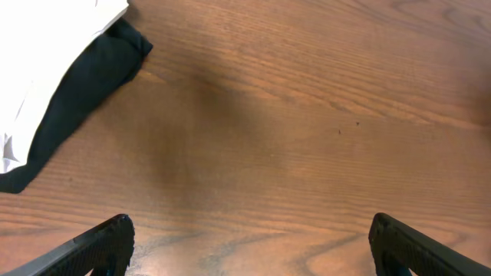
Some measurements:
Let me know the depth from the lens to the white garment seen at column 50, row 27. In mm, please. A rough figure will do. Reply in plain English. Somewhere near 225mm.
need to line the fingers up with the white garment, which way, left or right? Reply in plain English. That's left.
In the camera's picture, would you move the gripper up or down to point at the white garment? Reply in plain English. I'd say up.
